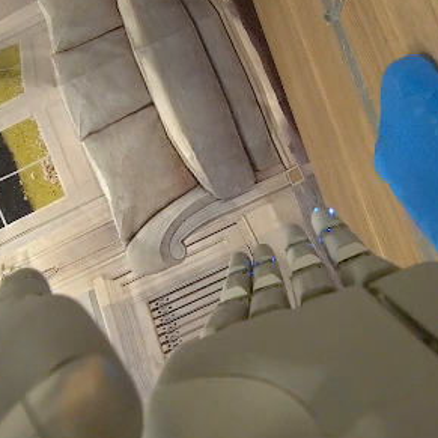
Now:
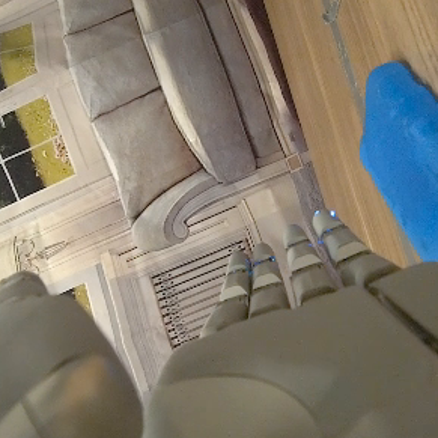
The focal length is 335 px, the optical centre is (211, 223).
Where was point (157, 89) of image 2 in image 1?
[149, 105]
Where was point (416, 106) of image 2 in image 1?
out of view
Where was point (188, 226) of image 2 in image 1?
[186, 246]
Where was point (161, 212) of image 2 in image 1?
[157, 233]
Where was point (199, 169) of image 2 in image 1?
[195, 186]
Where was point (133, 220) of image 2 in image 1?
[127, 242]
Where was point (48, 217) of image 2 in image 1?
[37, 242]
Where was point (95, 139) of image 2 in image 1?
[86, 158]
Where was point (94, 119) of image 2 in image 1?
[84, 138]
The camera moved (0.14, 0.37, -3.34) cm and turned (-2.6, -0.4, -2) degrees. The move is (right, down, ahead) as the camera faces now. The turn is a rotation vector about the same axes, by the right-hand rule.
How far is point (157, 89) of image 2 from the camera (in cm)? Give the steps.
Match in image 1: (149, 105)
Lens distortion: small, but non-square pixels can throw off triangulation
Depth by eye ~ 62.4 cm
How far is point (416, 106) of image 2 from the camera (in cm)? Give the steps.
Match in image 1: out of view, so can't triangulate
Depth by eye ~ 20.9 cm
